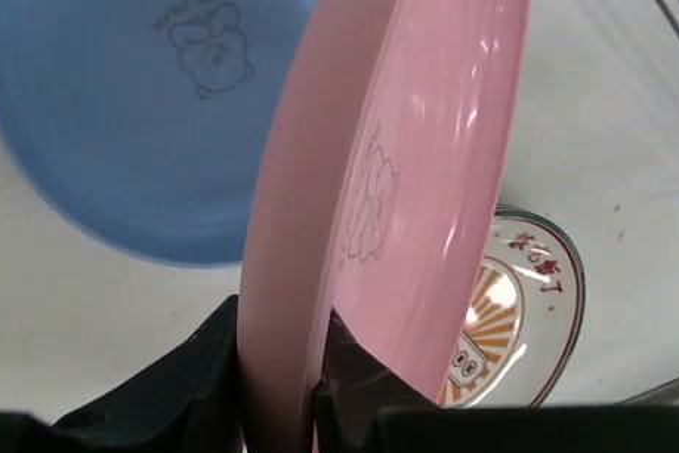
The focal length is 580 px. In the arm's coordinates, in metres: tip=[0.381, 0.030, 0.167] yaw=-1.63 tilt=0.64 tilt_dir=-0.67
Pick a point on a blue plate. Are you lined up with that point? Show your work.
Blue plate: at (141, 8)
Spot straight below the gripper: (165, 174)
Gap right in the image: about -0.003 m
Gap up in the image: about 0.074 m
Image right, in the arm's axes = (cos(yaw), sin(yaw)) = (cos(-1.63), sin(-1.63)) = (-0.059, -0.998)
Image up, in the arm's axes = (-sin(yaw), cos(yaw)) = (0.998, -0.059)
Move = gap right * image right + gap up * image up = -0.003 * (-0.059, -0.998) + 0.074 * (0.998, -0.059) = (0.074, -0.001) m
New position = tip + move = (0.381, 0.030) + (0.074, -0.001) = (0.455, 0.029) m
Length of the move = sqrt(0.074^2 + (-0.001)^2) = 0.074 m
Lined up (within 0.02 m)? 0.074 >= 0.02, so no
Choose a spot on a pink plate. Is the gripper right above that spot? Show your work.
Pink plate: at (380, 173)
Spot straight below the gripper: (165, 174)
Gap right in the image: about 0.045 m
Gap up in the image: about 0.025 m
Image right, in the arm's axes = (cos(yaw), sin(yaw)) = (cos(-1.63), sin(-1.63)) = (-0.059, -0.998)
Image up, in the arm's axes = (-sin(yaw), cos(yaw)) = (0.998, -0.059)
Move = gap right * image right + gap up * image up = 0.045 * (-0.059, -0.998) + 0.025 * (0.998, -0.059) = (0.022, -0.046) m
New position = tip + move = (0.381, 0.030) + (0.022, -0.046) = (0.403, -0.016) m
Length of the move = sqrt(0.022^2 + (-0.046)^2) = 0.051 m
Lined up (within 0.02 m)? 0.051 >= 0.02, so no
